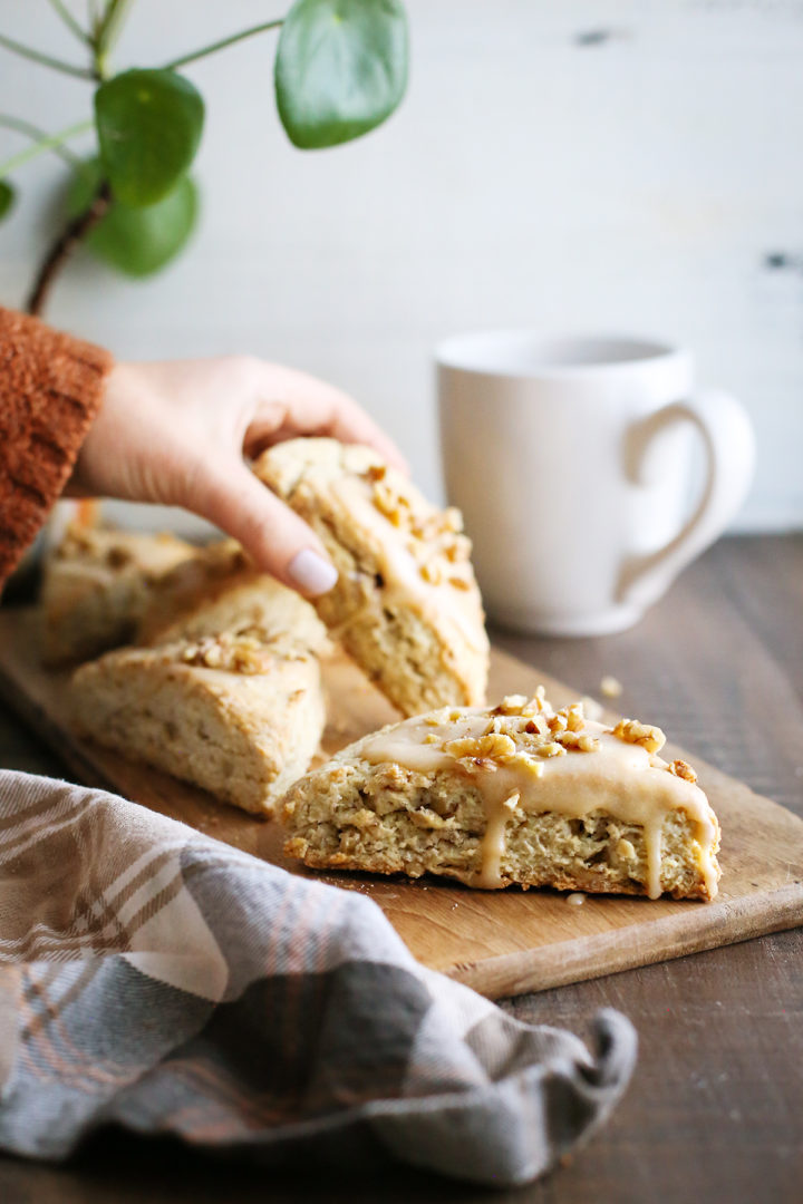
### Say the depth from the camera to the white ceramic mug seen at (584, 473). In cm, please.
62.0 centimetres

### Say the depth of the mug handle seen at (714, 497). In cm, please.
61.1 centimetres

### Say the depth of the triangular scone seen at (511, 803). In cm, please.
45.1 centimetres

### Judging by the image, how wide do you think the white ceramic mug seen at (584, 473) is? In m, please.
0.095 metres

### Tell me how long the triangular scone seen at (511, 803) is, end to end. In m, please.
0.102 metres

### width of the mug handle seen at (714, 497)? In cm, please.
3.9 centimetres

